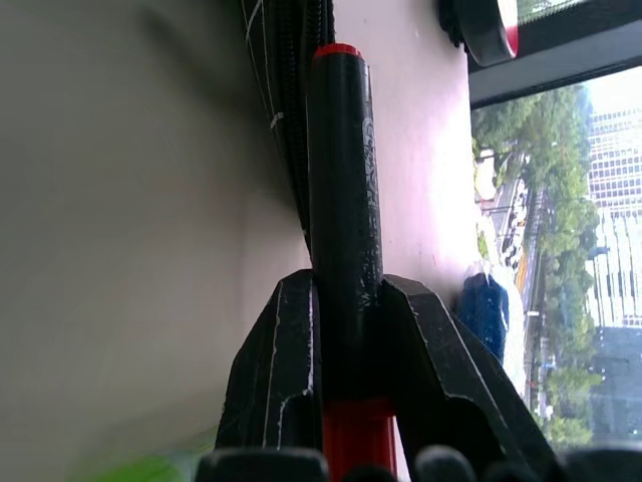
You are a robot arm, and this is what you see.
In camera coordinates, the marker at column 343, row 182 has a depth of 9.5 cm.
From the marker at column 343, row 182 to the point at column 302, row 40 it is 6.3 cm.
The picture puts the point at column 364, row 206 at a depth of 9.4 cm.
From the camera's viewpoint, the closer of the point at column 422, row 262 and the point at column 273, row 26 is the point at column 273, row 26.
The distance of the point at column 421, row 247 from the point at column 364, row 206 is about 35.9 cm.
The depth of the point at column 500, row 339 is 40.8 cm.
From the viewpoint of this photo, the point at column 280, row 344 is 6.6 cm away.
